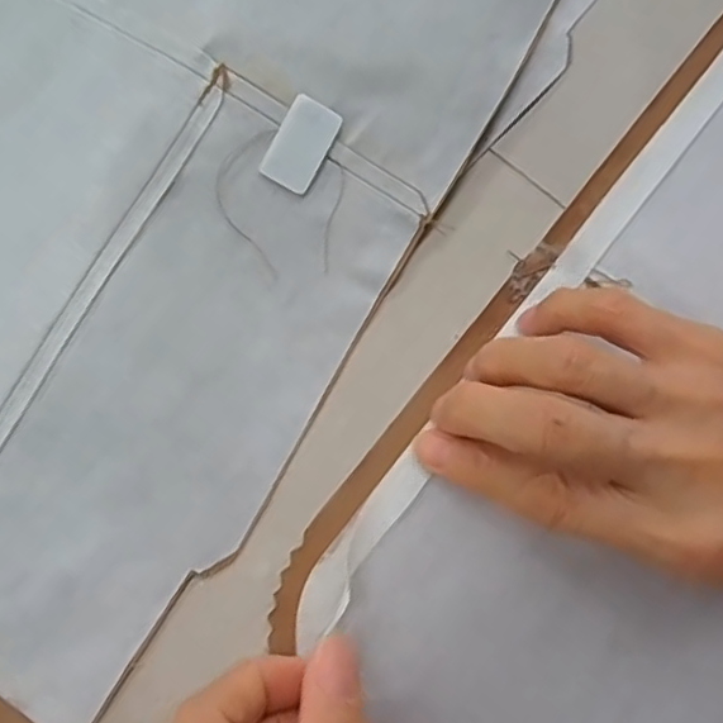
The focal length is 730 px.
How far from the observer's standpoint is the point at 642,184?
279 mm

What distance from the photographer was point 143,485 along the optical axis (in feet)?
0.796

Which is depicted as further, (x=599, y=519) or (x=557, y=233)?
(x=557, y=233)

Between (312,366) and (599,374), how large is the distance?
0.317ft

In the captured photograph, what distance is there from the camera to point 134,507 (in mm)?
242

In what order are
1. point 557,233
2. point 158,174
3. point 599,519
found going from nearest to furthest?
point 599,519 < point 158,174 < point 557,233

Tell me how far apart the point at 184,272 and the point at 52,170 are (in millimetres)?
59

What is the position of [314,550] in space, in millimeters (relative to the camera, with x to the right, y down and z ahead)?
(-16, 62, 248)

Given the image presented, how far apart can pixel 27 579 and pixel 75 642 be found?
0.025 meters

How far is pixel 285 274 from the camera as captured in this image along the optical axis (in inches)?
10.21

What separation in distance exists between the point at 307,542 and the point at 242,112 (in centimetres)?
15.1

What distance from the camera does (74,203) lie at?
0.245 m

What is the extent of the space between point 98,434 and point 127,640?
0.066 metres

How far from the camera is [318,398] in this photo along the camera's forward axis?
0.845ft

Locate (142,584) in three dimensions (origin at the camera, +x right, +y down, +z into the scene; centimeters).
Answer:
(-7.1, 7.2, 24.0)

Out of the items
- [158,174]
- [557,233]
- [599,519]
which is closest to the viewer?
[599,519]

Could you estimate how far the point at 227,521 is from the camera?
0.809 ft

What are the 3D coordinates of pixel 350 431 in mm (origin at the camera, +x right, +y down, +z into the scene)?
(-4, 24, 258)

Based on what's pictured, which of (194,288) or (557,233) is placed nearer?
(194,288)

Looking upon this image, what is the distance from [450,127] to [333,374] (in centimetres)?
10.1

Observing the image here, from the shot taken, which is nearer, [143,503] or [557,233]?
[143,503]

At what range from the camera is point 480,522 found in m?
0.253

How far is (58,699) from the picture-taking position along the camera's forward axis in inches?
9.12
